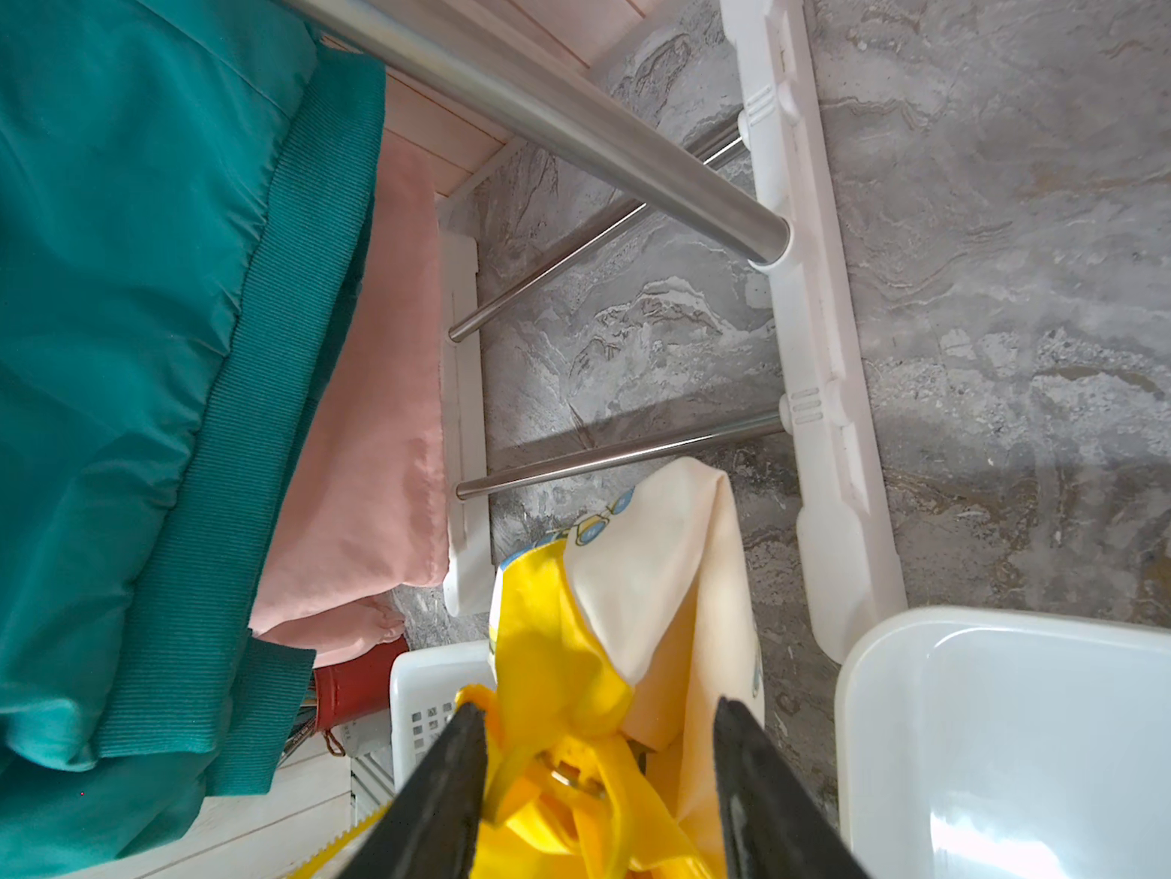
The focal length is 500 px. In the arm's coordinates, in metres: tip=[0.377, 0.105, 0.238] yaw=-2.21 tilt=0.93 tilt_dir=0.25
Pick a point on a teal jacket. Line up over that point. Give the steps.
Teal jacket: at (145, 148)
Spot straight below the gripper: (932, 579)
Gap right in the image ~ -0.208 m
Gap up in the image ~ 0.172 m
Image right, in the arm's axes = (cos(yaw), sin(yaw)) = (cos(-2.21), sin(-2.21)) = (-0.597, -0.803)
Image up, in the arm's axes = (-sin(yaw), cos(yaw)) = (0.803, -0.597)
Move = gap right * image right + gap up * image up = -0.208 * (-0.597, -0.803) + 0.172 * (0.803, -0.597) = (0.262, 0.064) m
Target = tip + move = (0.377, 0.105) + (0.262, 0.064) = (0.639, 0.169) m
Length of the move = sqrt(0.262**2 + 0.064**2) = 0.270 m
Lined up to begin with (within 0.02 m)? 0.270 >= 0.02, so no
